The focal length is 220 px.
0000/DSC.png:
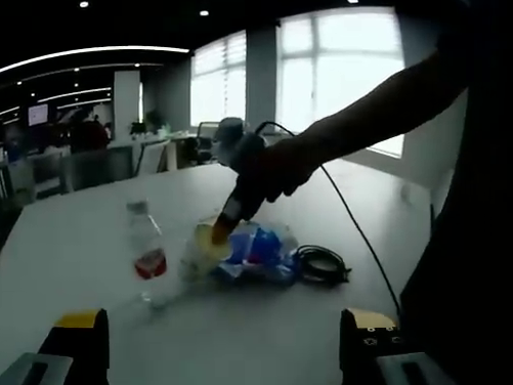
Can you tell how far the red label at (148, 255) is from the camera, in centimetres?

27 cm

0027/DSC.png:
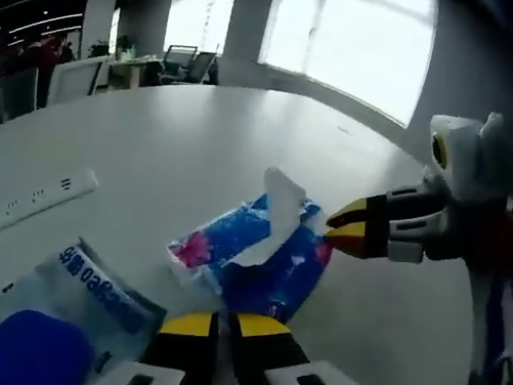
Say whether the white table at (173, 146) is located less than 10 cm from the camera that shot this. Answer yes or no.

No

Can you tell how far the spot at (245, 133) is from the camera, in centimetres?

39 cm

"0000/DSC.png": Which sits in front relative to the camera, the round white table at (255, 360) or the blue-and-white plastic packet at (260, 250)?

The round white table

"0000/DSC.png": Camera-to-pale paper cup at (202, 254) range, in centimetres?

30 cm

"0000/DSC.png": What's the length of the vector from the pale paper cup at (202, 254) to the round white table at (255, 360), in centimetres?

17 cm

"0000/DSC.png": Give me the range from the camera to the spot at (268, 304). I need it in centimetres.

31 cm

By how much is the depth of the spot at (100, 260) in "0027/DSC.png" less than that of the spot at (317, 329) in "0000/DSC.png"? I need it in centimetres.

12 cm

